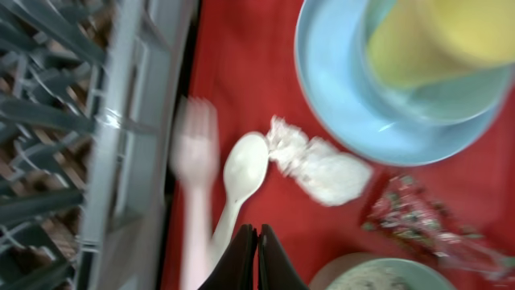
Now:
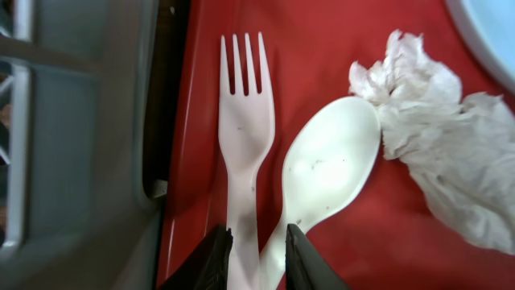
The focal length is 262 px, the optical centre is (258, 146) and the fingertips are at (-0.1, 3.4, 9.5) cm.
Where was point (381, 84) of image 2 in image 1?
[272, 141]
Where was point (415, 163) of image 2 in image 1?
[295, 175]
